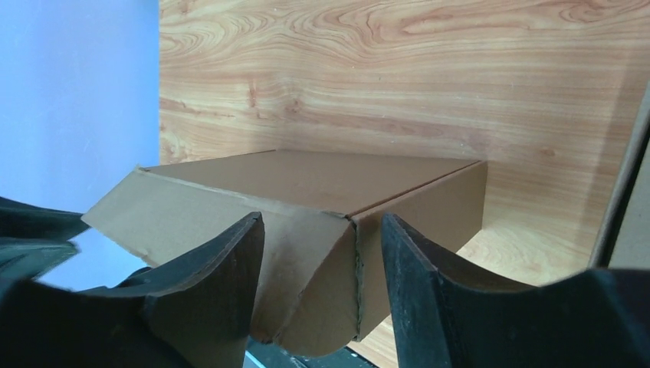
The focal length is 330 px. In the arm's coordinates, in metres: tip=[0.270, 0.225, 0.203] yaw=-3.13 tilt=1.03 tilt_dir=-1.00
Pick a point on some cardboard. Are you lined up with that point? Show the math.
Cardboard: pixel (321, 195)
Spot straight below the gripper: (308, 221)
Offset right in the image ≈ -0.017 m, ignoring height (the point only appears right of the landing spot because of the viewpoint)
Offset up in the image ≈ 0.009 m
Image right, in the arm's axes = (cos(yaw), sin(yaw)) = (cos(-3.13), sin(-3.13)) = (-1.000, -0.012)
Image up, in the arm's axes = (-sin(yaw), cos(yaw)) = (0.012, -1.000)
Move = offset right × image right + offset up × image up = -0.017 × (-1.000, -0.012) + 0.009 × (0.012, -1.000) = (0.017, -0.009) m
Target = tip + move = (0.270, 0.225) + (0.017, -0.009) = (0.287, 0.216) m
Distance to move = √(0.017² + (-0.009)²) = 0.019 m
Lined up (within 0.02 m)? 0.019 < 0.02, so yes
